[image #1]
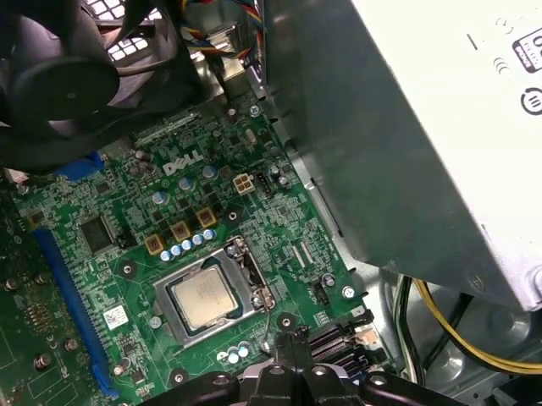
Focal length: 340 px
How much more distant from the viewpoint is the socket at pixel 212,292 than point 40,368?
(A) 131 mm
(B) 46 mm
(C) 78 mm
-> (B) 46 mm
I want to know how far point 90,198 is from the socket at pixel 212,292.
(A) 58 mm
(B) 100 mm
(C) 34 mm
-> (B) 100 mm
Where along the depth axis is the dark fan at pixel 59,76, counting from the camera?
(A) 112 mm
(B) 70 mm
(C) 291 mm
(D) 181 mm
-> (A) 112 mm
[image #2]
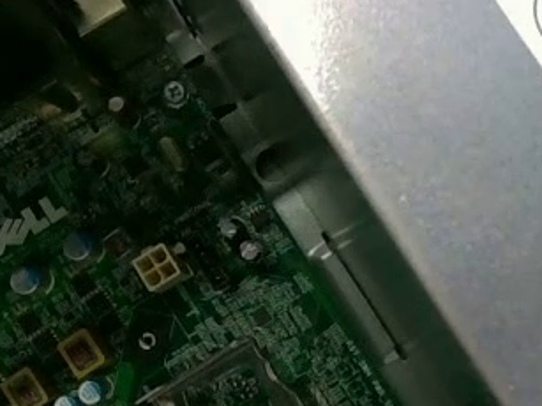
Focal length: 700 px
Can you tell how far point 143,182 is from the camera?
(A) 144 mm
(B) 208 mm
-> (B) 208 mm
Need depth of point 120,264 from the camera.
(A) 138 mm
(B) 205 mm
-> (B) 205 mm
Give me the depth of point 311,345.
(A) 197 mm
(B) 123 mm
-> (A) 197 mm
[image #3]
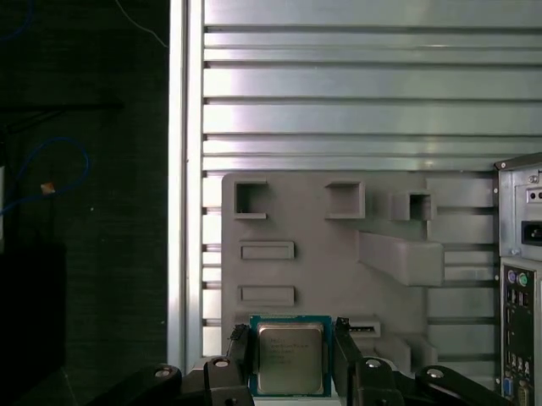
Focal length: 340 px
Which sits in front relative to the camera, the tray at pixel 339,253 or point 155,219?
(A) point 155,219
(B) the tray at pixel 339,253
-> (B) the tray at pixel 339,253
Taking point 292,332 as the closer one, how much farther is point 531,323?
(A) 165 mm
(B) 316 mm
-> (A) 165 mm
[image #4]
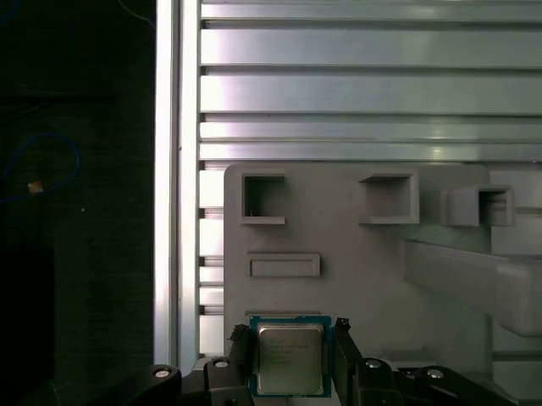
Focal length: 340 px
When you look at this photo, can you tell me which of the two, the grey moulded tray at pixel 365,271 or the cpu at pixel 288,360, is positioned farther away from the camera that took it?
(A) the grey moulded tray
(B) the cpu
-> (A) the grey moulded tray
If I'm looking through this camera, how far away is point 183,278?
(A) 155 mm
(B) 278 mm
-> (B) 278 mm
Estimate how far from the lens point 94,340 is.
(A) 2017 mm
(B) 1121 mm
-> (B) 1121 mm
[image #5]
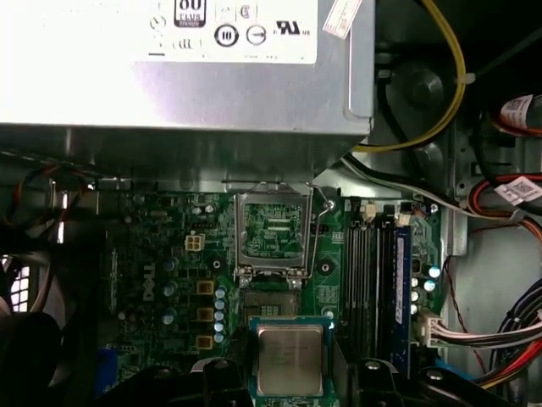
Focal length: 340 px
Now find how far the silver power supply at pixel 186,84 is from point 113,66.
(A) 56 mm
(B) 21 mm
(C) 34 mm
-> (B) 21 mm
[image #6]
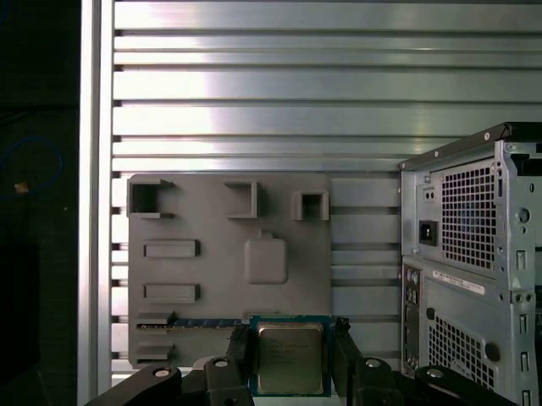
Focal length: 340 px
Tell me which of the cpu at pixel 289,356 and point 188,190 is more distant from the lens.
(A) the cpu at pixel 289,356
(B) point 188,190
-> (B) point 188,190
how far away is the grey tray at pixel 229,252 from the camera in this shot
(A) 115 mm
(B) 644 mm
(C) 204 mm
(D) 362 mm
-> (D) 362 mm
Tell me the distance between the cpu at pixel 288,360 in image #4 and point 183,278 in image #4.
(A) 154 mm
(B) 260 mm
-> (A) 154 mm
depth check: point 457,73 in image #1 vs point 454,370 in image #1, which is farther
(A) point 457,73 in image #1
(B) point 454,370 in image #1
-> (B) point 454,370 in image #1
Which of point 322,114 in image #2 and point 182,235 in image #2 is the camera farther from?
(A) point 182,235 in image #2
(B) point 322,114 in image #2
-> (A) point 182,235 in image #2
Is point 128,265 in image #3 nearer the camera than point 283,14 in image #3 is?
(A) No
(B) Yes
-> (A) No
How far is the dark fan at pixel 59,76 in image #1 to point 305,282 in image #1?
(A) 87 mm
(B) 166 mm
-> (B) 166 mm
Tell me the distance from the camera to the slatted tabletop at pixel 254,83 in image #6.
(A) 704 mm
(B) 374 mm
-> (B) 374 mm
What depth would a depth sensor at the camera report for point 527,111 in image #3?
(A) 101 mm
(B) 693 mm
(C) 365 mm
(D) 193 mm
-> (C) 365 mm
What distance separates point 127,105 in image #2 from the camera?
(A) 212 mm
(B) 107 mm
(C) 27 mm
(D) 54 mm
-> (A) 212 mm
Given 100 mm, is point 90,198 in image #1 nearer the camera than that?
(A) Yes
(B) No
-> (B) No
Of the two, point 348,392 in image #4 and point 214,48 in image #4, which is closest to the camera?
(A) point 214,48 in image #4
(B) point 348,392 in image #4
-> (B) point 348,392 in image #4
